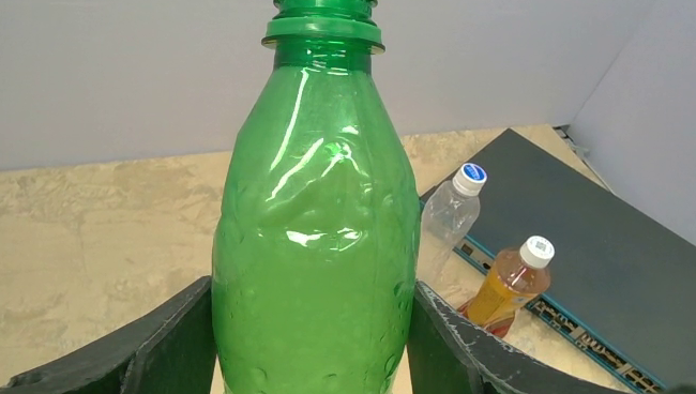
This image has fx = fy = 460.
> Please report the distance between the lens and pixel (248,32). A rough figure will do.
62 centimeters
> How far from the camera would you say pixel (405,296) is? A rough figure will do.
12 centimeters
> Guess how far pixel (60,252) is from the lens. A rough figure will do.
57 centimeters
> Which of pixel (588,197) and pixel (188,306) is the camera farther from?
pixel (588,197)
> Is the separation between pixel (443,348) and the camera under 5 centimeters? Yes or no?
no
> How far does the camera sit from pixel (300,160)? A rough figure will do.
11 centimeters
